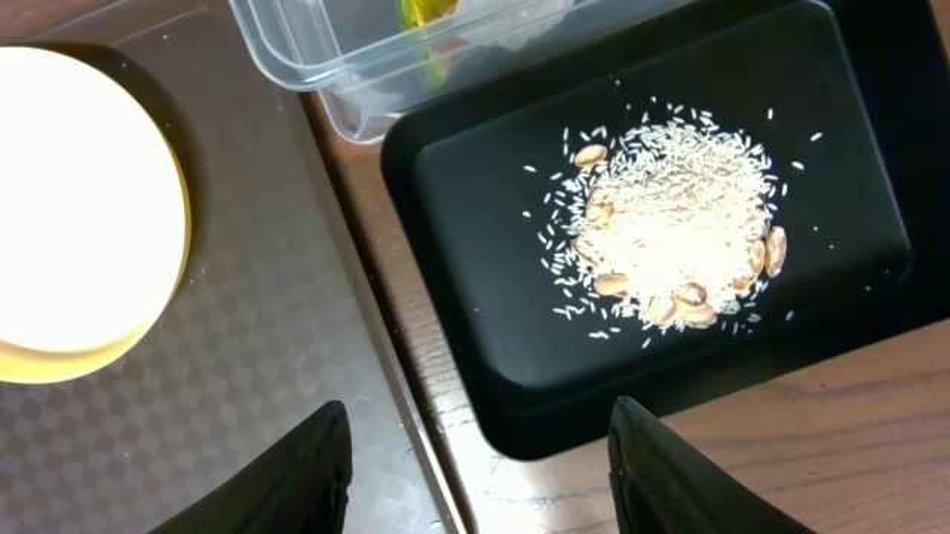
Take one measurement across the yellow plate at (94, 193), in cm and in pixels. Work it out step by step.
True size ≈ 17.0 cm
Edge pixels: (94, 370), (95, 70)
Size in the image = √((95 − 94)² + (370 − 70)²) = 300 px
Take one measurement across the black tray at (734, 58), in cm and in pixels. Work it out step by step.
True size ≈ 19.6 cm
Edge pixels: (634, 28), (758, 381)
Size in the image = √((758 − 634)² + (381 − 28)²) = 374 px
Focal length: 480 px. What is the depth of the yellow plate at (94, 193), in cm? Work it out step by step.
Depth = focal length × true size / size in the image = 480 × 17.0 / 300 = 27.2 cm
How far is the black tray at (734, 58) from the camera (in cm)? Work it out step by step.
Depth = focal length × true size / size in the image = 480 × 19.6 / 374 = 25.2 cm
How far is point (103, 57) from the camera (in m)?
0.28
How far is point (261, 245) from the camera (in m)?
0.28
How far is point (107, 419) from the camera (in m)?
0.29
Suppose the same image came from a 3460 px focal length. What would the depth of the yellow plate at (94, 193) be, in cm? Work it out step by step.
Depth = focal length × true size / size in the image = 3460 × 17.0 / 300 = 196.1 cm
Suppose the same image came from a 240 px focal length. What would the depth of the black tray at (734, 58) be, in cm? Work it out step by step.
Depth = focal length × true size / size in the image = 240 × 19.6 / 374 = 12.6 cm
